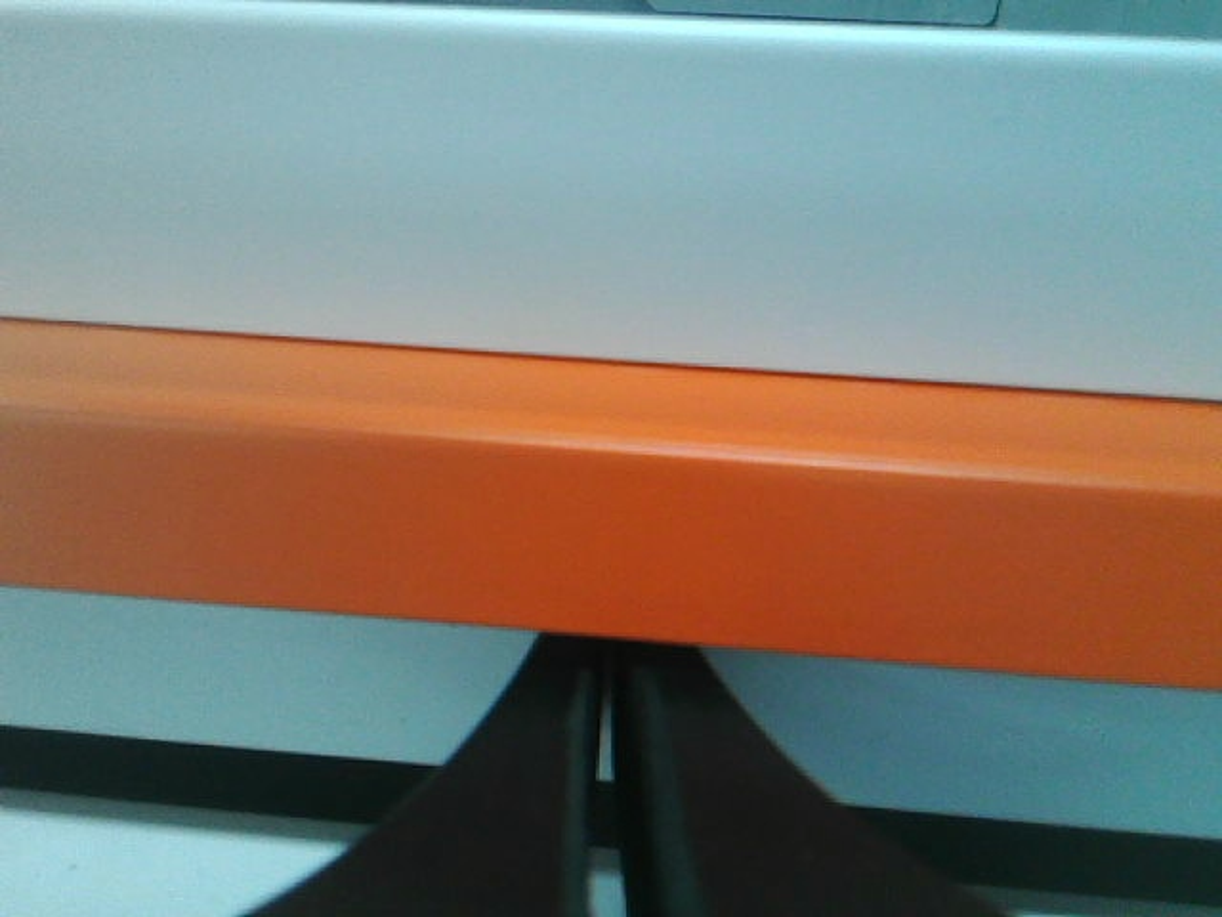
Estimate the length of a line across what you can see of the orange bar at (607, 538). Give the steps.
True size ≈ 2.9 cm
Opposite edges: (601, 632), (620, 366)
Size in the image = √((620 - 601)² + (632 - 366)²) = 267 px
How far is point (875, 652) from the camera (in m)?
0.088
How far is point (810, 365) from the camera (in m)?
0.103
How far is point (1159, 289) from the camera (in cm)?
9.4
